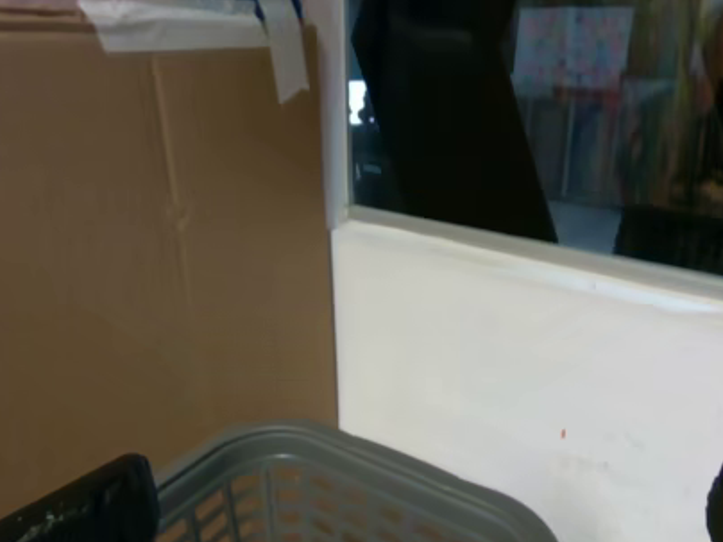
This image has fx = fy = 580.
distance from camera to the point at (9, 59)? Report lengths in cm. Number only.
47.1
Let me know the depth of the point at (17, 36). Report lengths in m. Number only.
0.472
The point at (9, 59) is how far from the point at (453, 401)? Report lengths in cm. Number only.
57.4
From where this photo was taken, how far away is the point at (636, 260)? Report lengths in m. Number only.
0.595
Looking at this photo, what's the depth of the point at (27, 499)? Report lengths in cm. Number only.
55.1
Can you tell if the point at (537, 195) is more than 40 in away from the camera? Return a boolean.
false
